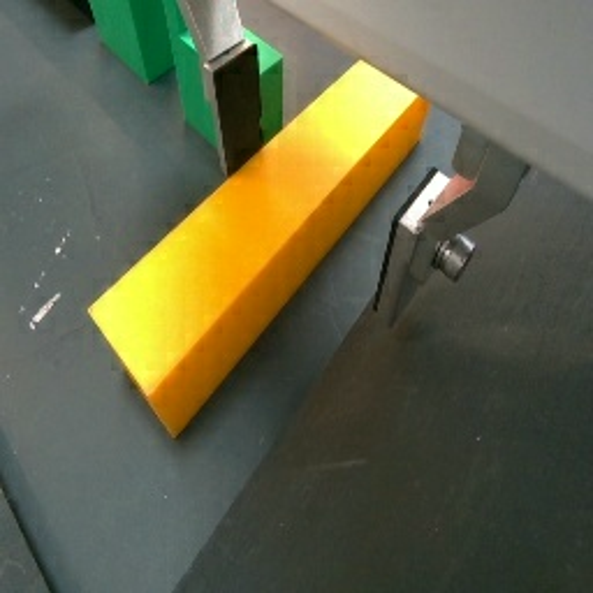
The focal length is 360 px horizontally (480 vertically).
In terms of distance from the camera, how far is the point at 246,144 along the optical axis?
0.163 metres

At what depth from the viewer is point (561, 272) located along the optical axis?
10.7 centimetres

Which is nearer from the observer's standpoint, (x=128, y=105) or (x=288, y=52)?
(x=128, y=105)

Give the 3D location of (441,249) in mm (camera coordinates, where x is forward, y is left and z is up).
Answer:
(99, -42, 10)

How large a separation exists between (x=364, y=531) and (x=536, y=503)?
0.125 feet

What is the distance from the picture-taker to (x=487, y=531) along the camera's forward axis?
0.074m

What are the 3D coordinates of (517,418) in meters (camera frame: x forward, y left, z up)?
(0.085, -0.054, -0.022)

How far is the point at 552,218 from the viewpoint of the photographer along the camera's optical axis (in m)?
0.127

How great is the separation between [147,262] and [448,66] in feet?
0.391

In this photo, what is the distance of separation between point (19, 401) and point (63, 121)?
144mm

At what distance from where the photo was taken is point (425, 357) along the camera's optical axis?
11.9 cm

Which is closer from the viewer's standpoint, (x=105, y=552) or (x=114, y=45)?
(x=105, y=552)

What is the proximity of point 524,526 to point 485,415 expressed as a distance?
24mm

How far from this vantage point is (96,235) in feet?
0.632

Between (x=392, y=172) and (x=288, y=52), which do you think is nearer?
(x=392, y=172)

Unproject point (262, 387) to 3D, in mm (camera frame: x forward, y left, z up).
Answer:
(159, 12, -30)

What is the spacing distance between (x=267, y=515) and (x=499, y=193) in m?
0.094

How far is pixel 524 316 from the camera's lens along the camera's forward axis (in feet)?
0.343

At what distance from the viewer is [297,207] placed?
0.157 meters

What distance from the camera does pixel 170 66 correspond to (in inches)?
10.03

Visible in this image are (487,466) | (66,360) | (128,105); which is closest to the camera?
(487,466)

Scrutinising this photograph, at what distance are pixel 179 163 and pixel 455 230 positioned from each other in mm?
173

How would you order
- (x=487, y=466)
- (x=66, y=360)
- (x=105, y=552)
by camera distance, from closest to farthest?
(x=487, y=466), (x=105, y=552), (x=66, y=360)
